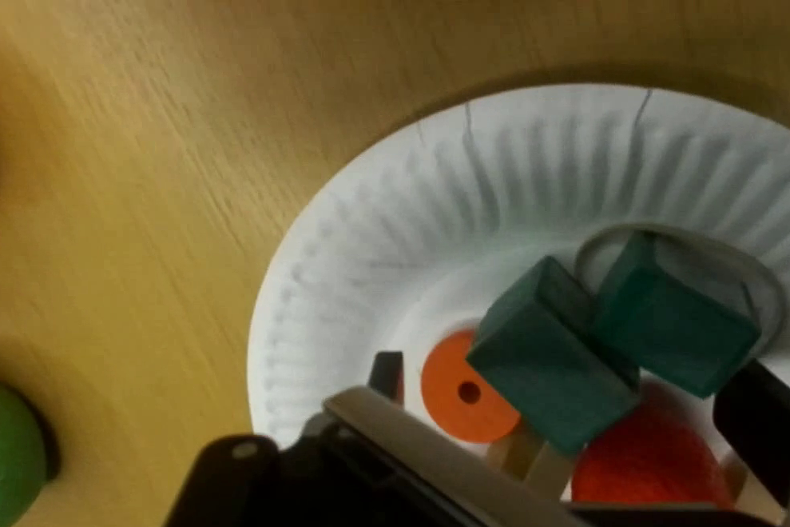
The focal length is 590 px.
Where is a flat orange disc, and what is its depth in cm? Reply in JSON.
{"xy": [446, 388], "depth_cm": 20.1}
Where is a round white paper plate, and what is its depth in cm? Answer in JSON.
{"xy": [337, 271], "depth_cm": 19.3}
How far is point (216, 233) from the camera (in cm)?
21.5
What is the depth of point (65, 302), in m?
0.250
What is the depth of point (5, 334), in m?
0.268
